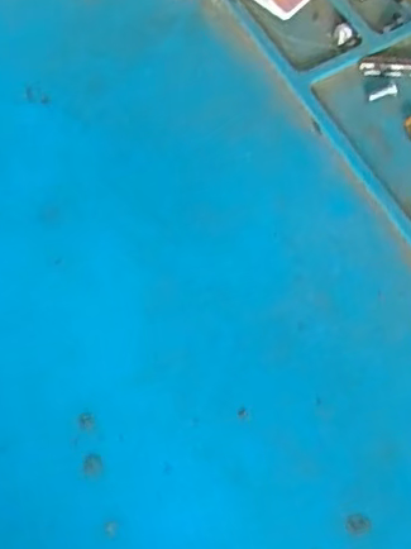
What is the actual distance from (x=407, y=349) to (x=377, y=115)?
0.038 meters

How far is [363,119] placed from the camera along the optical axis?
113mm

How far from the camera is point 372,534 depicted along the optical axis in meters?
0.084

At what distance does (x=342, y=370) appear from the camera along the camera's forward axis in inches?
3.71

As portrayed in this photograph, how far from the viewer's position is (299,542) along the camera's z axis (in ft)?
0.274

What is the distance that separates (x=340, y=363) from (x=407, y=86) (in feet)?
0.154

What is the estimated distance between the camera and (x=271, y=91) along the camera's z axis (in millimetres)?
114

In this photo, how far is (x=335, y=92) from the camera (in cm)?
11.5

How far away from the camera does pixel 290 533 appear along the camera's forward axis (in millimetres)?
84

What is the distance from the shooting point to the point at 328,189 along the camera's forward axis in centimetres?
10.7

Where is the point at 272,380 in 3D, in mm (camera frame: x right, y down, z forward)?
(9, 14, 94)

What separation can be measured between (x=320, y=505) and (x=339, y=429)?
0.033ft

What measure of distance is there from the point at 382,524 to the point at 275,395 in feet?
0.068

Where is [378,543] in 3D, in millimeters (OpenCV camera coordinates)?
(21, 33, 84)

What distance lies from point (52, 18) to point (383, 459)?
0.086m

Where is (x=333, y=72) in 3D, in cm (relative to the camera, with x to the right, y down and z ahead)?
(2.0, -3.1, 11.7)

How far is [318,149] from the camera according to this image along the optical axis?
110 millimetres
